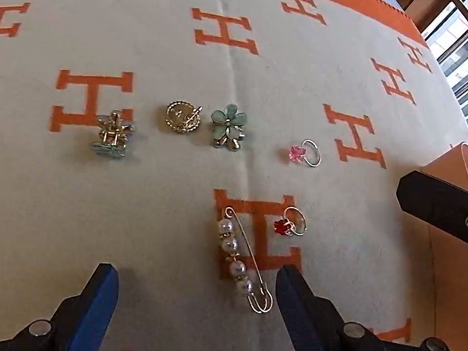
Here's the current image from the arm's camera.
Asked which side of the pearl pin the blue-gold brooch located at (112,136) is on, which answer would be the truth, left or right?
left
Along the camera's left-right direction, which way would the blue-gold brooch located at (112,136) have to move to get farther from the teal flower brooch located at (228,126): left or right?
left
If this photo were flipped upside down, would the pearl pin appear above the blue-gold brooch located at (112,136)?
yes
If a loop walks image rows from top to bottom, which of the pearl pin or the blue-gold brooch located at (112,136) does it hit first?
the blue-gold brooch
